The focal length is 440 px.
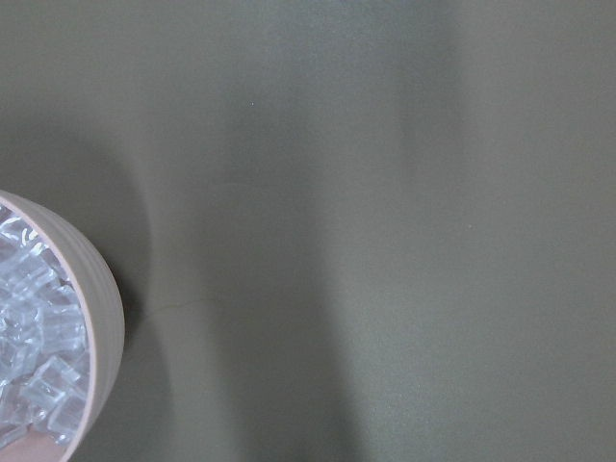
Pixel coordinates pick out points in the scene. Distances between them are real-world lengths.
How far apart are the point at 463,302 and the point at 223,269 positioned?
17.5 centimetres

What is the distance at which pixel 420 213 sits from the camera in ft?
1.03

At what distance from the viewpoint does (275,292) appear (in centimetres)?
32.9

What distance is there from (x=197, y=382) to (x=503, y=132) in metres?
0.29

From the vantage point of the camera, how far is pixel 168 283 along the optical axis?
1.109 ft

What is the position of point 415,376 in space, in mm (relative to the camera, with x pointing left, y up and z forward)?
(-77, -107, 323)

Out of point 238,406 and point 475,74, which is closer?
point 475,74

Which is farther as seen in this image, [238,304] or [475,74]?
[238,304]

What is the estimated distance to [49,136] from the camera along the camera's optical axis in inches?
13.36

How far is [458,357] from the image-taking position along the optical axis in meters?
0.32

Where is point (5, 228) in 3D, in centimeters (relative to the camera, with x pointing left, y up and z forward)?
(18.6, 0.1, 27.1)

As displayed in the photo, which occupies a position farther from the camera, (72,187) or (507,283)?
(72,187)

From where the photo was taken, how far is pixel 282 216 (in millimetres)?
324

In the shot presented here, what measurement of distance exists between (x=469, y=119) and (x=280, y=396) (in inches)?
9.51

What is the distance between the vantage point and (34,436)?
0.30 m

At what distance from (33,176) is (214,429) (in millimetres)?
240

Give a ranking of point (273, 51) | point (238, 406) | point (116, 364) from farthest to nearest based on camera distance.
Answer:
point (238, 406)
point (273, 51)
point (116, 364)

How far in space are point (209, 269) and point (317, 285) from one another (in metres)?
0.08

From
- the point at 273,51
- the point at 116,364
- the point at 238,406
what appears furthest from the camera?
the point at 238,406

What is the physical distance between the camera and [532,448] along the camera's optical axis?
0.32 meters

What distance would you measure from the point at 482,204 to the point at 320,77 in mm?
144

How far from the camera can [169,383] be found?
344 millimetres

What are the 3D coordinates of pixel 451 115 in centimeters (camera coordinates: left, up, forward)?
(-9.8, 7.8, 30.6)
